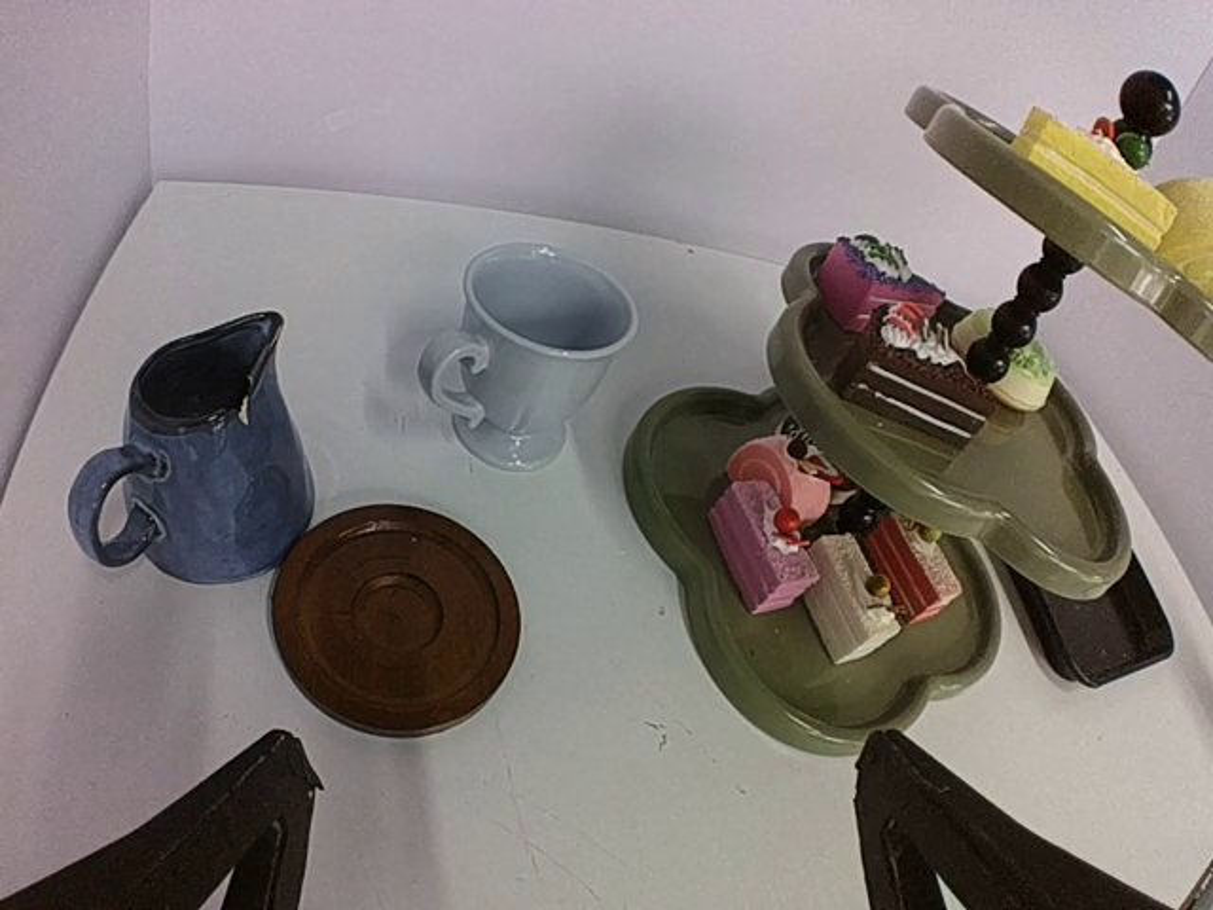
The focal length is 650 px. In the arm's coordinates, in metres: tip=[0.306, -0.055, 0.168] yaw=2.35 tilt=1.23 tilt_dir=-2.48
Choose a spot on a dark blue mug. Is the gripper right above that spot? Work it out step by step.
Dark blue mug: pixel (198, 455)
Going straight down, the gripper lands at: (449, 868)
Error right in the image ≈ -0.122 m
Error up in the image ≈ 0.116 m
Image right, in the arm's axes = (cos(yaw), sin(yaw)) = (cos(2.35), sin(2.35)) = (-0.703, 0.711)
Image up, in the arm's axes = (-sin(yaw), cos(yaw)) = (-0.711, -0.703)
Move = error right × image right + error up × image up = -0.122 × (-0.703, 0.711) + 0.116 × (-0.711, -0.703) = (0.003, -0.168) m
Goal = tip + move = (0.306, -0.055) + (0.003, -0.168) = (0.309, -0.223) m
Length of the move = √(0.003² + (-0.168)²) = 0.168 m
Lined up (within 0.02 m)? 0.168 ≥ 0.02, so no
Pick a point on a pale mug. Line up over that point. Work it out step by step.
Pale mug: pixel (531, 351)
Going straight down, the gripper lands at: (449, 868)
Error right in the image ≈ -0.002 m
Error up in the image ≈ 0.194 m
Image right, in the arm's axes = (cos(yaw), sin(yaw)) = (cos(2.35), sin(2.35)) = (-0.703, 0.711)
Image up, in the arm's axes = (-sin(yaw), cos(yaw)) = (-0.711, -0.703)
Move = error right × image right + error up × image up = -0.002 × (-0.703, 0.711) + 0.194 × (-0.711, -0.703) = (-0.137, -0.138) m
Goal = tip + move = (0.306, -0.055) + (-0.137, -0.138) = (0.169, -0.193) m
Length of the move = √((-0.137)² + (-0.138)²) = 0.194 m
Lined up before the move (within 0.02 m)? 0.194 ≥ 0.02, so no
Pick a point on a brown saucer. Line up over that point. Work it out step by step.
Brown saucer: pixel (395, 617)
Going straight down, the gripper lands at: (449, 868)
Error right in the image ≈ -0.035 m
Error up in the image ≈ 0.104 m
Image right, in the arm's axes = (cos(yaw), sin(yaw)) = (cos(2.35), sin(2.35)) = (-0.703, 0.711)
Image up, in the arm's axes = (-sin(yaw), cos(yaw)) = (-0.711, -0.703)
Move = error right × image right + error up × image up = -0.035 × (-0.703, 0.711) + 0.104 × (-0.711, -0.703) = (-0.049, -0.098) m
Goal = tip + move = (0.306, -0.055) + (-0.049, -0.098) = (0.257, -0.153) m
Length of the move = √((-0.049)² + (-0.098)²) = 0.110 m
Lined up before the move (within 0.02 m)? 0.110 ≥ 0.02, so no
